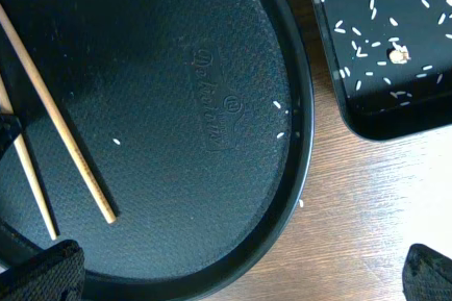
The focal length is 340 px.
[request] How far are the fingers' ends from the shallow black tray at 432,105?
[1] 69.8 centimeters
[2] 37.4 centimeters
[3] 20.1 centimeters
[4] 130.2 centimeters
[reply] [3] 20.1 centimeters
